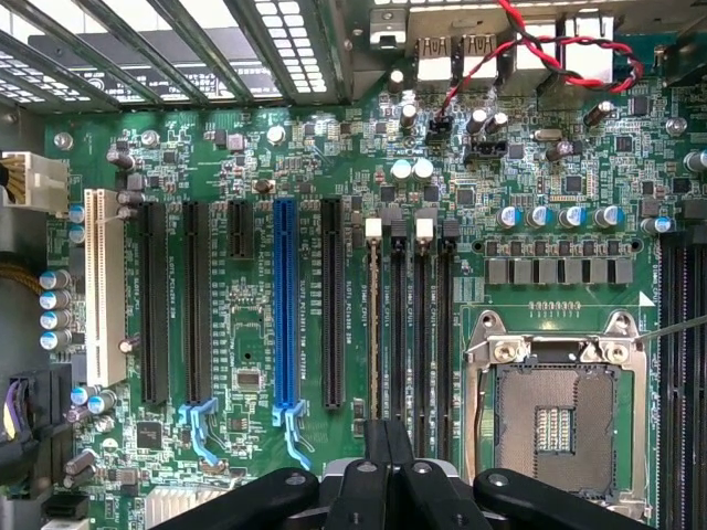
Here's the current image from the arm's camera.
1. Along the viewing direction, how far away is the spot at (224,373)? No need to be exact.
The camera is 20cm from the spot at (224,373).
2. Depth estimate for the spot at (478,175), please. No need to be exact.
The camera is 19cm from the spot at (478,175).
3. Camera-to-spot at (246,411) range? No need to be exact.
It's 20cm away.
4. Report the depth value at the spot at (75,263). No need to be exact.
It's roughly 20cm from the lens.
